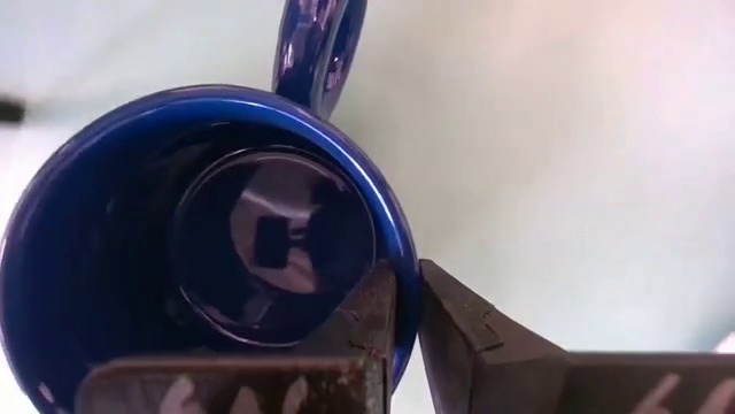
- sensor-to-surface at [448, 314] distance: 0.07 metres
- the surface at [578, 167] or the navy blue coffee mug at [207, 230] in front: the navy blue coffee mug at [207, 230]
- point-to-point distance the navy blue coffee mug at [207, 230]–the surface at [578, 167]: 0.17 metres
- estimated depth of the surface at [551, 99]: 0.18 metres
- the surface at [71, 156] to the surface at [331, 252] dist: 0.08 metres
